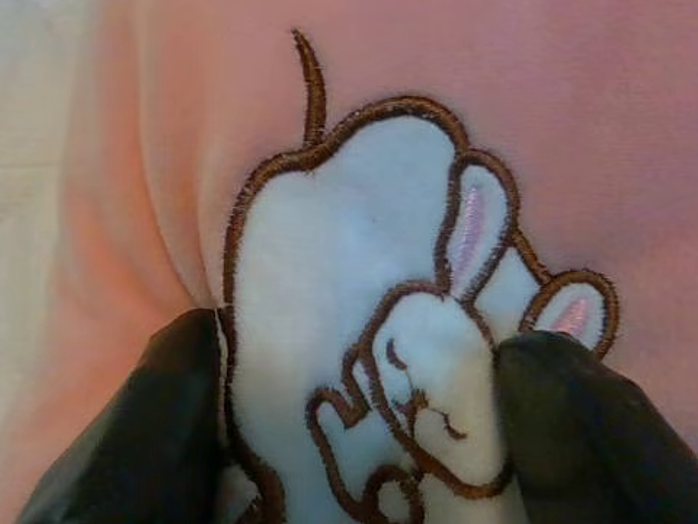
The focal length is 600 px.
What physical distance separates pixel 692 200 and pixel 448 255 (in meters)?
0.045

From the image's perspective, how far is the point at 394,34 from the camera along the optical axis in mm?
95

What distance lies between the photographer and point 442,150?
9.6cm

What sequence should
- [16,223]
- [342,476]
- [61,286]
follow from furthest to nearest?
[16,223]
[61,286]
[342,476]

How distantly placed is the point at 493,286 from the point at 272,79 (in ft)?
0.160

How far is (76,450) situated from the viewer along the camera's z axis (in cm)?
6.5

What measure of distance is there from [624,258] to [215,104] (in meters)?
0.074

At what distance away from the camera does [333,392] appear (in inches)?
3.51

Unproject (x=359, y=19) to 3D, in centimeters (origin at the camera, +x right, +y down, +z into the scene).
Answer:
(0.2, -3.7, 9.4)

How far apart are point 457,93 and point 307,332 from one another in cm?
4.5

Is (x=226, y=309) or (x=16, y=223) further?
(x=16, y=223)

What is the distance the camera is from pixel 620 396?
0.075 meters

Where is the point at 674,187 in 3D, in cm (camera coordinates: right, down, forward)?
(5.6, -1.3, 10.5)

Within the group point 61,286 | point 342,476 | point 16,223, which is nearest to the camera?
point 342,476

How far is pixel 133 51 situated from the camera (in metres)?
0.108

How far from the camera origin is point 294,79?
0.092 m

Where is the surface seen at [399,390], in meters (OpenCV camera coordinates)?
(0.008, 0.020, 0.091)

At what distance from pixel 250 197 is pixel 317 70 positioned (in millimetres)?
22

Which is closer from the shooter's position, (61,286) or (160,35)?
(160,35)

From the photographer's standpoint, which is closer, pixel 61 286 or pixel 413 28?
pixel 413 28

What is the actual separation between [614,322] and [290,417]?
5.9 cm

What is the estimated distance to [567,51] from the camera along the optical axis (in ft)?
0.330

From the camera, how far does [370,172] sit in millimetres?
93
